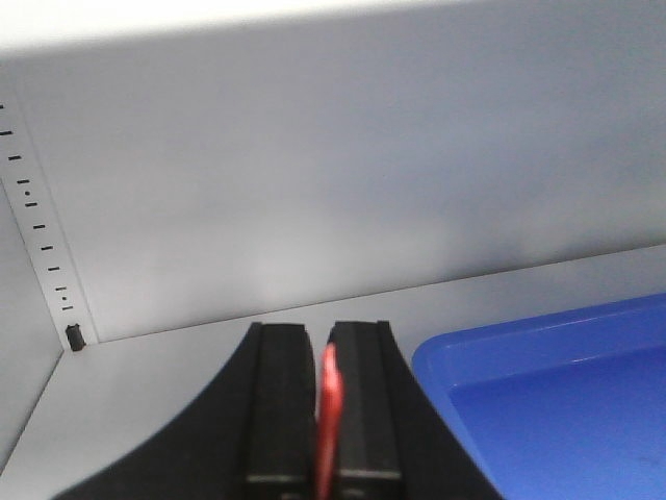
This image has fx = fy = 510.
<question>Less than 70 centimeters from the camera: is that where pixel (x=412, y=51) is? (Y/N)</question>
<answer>Y.</answer>
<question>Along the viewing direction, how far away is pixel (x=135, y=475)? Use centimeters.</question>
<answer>It's roughly 6.3 centimeters from the lens.</answer>
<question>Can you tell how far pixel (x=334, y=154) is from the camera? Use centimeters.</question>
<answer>45.3 centimeters.</answer>
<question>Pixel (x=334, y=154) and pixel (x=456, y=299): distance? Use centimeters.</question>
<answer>Estimated: 17.5 centimeters.</answer>
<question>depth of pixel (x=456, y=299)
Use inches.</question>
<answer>18.7 inches, roughly.</answer>
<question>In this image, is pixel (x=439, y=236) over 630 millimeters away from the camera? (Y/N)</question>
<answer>N.</answer>
